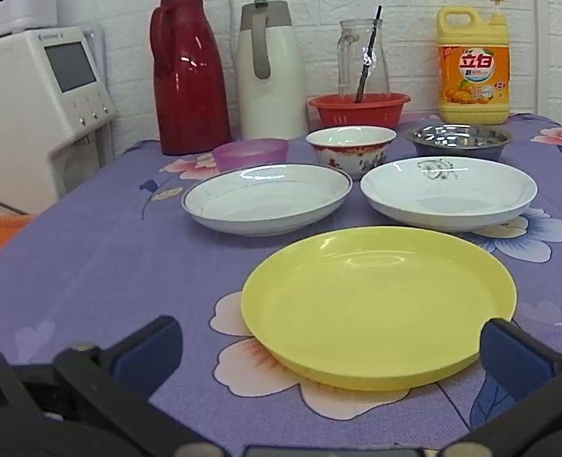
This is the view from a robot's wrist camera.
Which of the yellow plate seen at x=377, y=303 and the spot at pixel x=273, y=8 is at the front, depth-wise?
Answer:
The yellow plate seen at x=377, y=303.
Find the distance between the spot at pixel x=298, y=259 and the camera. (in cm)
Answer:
36.6cm.
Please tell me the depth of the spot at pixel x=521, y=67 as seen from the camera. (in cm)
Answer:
88.2cm.
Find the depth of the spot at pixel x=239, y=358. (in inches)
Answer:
10.9in.
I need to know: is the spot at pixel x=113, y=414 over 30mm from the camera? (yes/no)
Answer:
Yes.
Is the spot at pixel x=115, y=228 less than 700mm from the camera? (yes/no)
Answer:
Yes.
